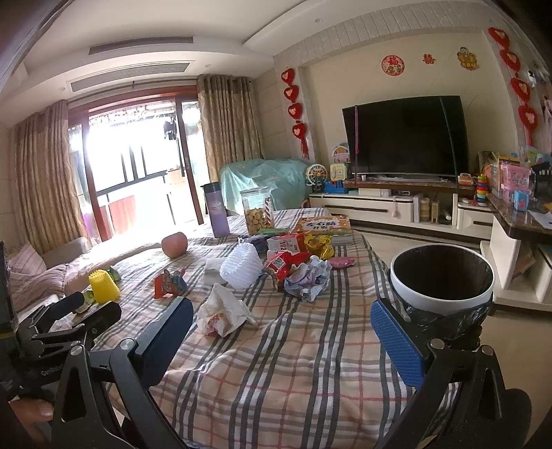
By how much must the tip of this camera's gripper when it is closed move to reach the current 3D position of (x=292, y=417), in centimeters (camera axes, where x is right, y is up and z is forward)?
(1.1, -14.1, 2.4)

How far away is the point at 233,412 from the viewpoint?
0.535ft

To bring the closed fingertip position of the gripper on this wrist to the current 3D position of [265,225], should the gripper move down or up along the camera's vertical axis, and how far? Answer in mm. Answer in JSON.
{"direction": "up", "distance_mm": 74}

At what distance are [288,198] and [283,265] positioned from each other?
1.928 metres

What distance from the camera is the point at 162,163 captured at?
3.367 metres

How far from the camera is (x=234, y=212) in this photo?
2610mm

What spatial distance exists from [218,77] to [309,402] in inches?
132.27

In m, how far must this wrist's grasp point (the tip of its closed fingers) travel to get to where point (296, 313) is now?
0.176

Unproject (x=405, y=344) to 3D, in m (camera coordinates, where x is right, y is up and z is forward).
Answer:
(0.050, -0.043, 0.066)

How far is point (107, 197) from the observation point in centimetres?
276.9

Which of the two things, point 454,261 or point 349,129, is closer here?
point 454,261

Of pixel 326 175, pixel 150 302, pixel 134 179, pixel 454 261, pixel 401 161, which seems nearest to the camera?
pixel 454 261

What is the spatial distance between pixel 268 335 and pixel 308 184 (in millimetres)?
2214

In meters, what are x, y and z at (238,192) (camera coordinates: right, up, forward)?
(-0.501, 0.526, 2.471)

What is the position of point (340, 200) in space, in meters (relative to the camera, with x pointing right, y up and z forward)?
(0.604, 0.370, 2.060)

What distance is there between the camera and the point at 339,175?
214.0 cm

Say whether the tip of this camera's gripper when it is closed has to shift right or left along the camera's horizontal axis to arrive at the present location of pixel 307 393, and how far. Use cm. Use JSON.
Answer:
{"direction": "right", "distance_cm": 2.7}

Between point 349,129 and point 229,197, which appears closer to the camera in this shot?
point 349,129

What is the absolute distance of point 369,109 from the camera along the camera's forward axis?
162.0 centimetres

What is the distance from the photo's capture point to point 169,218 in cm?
368.8

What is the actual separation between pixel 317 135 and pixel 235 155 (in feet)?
3.879

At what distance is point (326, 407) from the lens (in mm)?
157

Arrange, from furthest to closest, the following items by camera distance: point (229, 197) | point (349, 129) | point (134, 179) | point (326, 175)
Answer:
point (134, 179)
point (229, 197)
point (326, 175)
point (349, 129)

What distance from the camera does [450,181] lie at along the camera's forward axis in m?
1.297

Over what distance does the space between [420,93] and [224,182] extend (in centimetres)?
249.5

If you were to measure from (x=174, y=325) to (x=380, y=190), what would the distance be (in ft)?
6.535

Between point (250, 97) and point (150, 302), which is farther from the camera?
point (250, 97)
